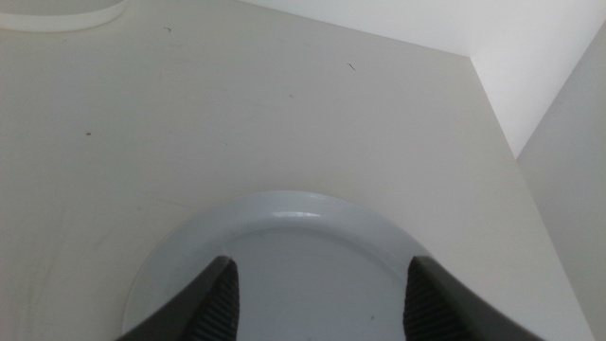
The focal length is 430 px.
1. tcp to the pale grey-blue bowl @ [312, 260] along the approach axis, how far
13.5 centimeters
